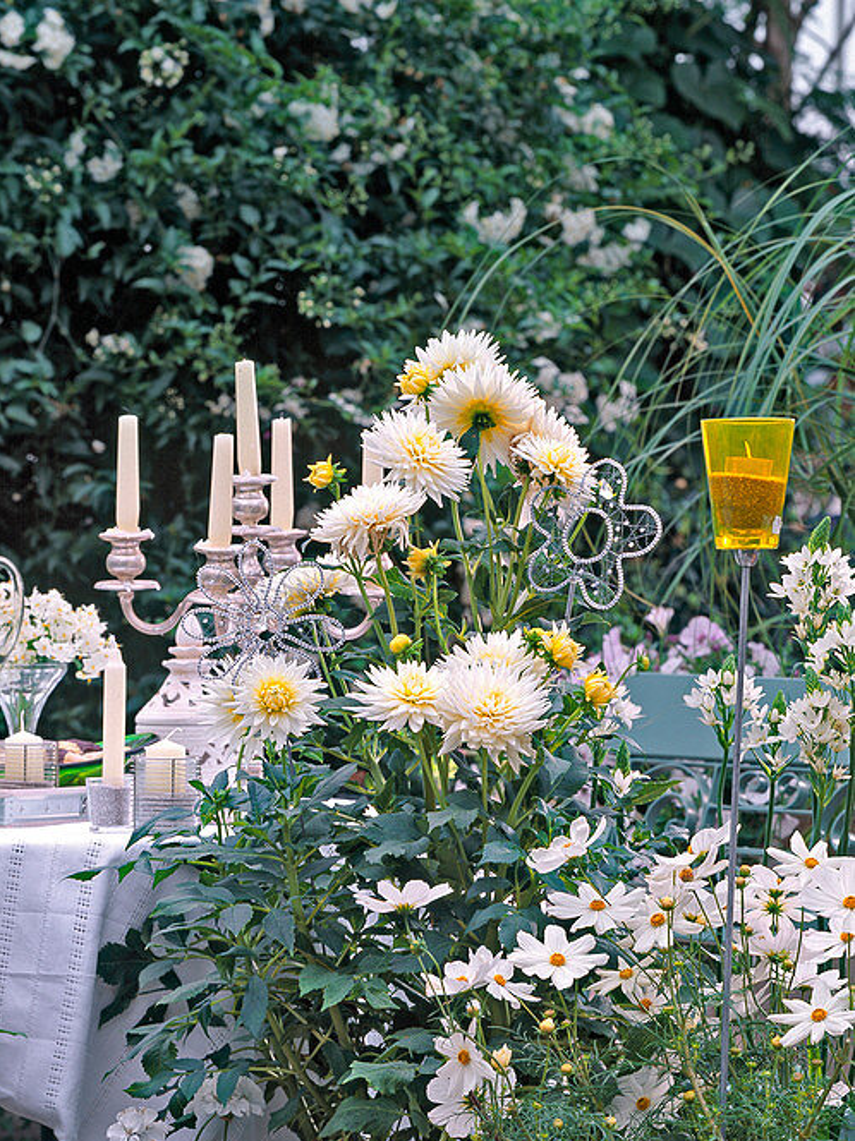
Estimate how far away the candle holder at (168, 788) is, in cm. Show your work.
Edge pixels: (164, 739), (165, 818)
Real size ≈ 10.6 cm
Size in the image = √((165 - 164)² + (818 - 739)²) = 79 px
Focal length ≈ 4710 px
Distance = focal length × real size / size in the image = 4710 × 10.6 / 79 = 632.0 cm
